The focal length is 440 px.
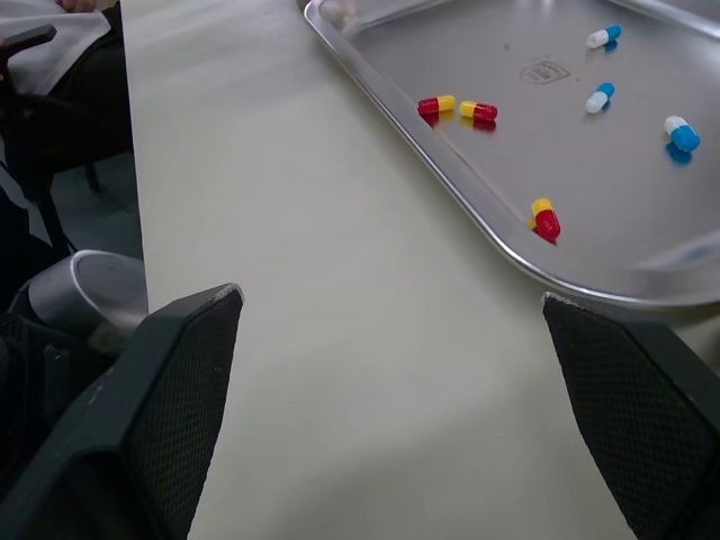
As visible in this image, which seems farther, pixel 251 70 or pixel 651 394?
pixel 251 70

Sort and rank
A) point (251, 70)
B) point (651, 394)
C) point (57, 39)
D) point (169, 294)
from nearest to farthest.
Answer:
1. point (651, 394)
2. point (169, 294)
3. point (251, 70)
4. point (57, 39)

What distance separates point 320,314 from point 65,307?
277mm

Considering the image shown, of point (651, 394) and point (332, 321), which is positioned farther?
point (332, 321)

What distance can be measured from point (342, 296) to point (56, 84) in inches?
42.80

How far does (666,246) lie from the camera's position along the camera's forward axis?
15.2cm

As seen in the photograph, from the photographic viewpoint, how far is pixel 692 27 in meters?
0.241

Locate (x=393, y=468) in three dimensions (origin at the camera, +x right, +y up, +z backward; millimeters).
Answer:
(9, -54, -121)

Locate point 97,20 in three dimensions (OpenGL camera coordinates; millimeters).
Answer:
(-599, 577, -982)

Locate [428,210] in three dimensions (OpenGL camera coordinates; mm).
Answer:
(28, 27, -184)

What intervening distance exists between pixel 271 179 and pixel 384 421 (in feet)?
0.438

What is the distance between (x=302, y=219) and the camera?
0.193 meters

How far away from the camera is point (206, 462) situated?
78 mm

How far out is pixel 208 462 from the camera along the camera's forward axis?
7.9cm

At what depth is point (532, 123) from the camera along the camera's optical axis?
8.28 inches

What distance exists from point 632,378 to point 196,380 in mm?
71

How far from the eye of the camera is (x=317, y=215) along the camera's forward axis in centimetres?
19.4

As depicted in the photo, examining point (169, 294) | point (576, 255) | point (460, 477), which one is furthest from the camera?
point (169, 294)

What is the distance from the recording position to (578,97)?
0.716ft

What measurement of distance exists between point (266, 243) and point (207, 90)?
0.522ft

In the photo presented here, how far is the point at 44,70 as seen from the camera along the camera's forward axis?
3.000 feet

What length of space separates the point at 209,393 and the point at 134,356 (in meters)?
0.019

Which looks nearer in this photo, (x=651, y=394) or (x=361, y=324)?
(x=651, y=394)
